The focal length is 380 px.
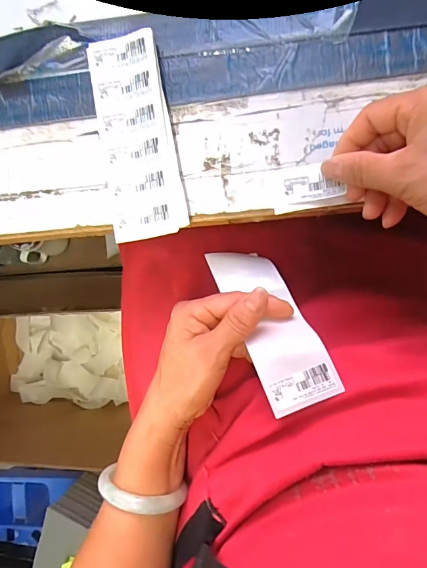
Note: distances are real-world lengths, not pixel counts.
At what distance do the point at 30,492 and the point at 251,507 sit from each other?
3.249ft

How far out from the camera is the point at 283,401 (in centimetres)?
26.5

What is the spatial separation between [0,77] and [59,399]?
92.5 cm

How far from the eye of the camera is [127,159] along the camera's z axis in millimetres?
297

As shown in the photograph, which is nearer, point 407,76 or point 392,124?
point 392,124

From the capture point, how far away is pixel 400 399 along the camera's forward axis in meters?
0.25

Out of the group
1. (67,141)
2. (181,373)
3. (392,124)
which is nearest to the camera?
(392,124)

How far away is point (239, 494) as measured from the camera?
258 mm

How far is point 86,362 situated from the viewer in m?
1.04

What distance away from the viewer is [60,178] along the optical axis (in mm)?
318

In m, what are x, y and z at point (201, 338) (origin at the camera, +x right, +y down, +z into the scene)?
(-0.009, 0.039, 0.277)

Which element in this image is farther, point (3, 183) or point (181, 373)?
point (3, 183)

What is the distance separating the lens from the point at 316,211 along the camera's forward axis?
0.29 metres

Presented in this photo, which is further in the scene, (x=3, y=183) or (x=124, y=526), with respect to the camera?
(x=3, y=183)

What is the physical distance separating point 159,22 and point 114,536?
39.5 centimetres

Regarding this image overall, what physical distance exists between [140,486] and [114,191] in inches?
8.73

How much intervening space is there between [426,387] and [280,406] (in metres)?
0.09

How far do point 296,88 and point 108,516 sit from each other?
351 millimetres

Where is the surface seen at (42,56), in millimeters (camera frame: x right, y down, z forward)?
(-141, -188, 315)

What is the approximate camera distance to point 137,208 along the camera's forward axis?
0.972ft

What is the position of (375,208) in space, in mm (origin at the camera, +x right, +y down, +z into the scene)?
(111, -52, 263)

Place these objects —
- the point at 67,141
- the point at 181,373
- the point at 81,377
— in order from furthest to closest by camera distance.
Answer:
1. the point at 81,377
2. the point at 67,141
3. the point at 181,373

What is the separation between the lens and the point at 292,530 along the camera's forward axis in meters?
0.22
